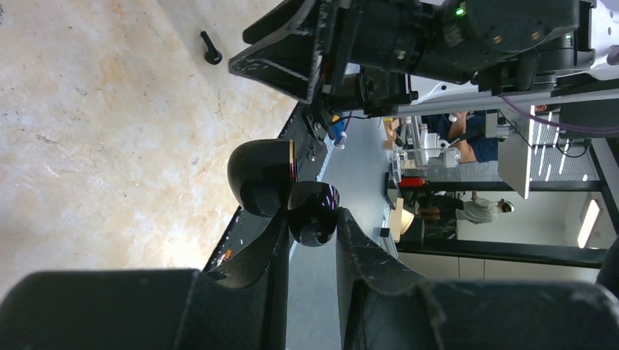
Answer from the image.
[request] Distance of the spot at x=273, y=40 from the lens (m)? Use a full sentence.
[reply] Seen from the camera, the spot at x=273, y=40 lies at a depth of 0.246m.
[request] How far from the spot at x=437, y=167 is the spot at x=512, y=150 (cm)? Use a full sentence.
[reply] distance from the spot at x=512, y=150 to the spot at x=437, y=167 is roughly 24.2cm
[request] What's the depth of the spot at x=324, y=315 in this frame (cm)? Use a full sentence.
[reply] Looking through the camera, the spot at x=324, y=315 is about 53.4cm away.
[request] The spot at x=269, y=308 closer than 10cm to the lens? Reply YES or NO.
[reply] YES.
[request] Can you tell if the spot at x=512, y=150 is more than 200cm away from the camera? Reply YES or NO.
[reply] NO.
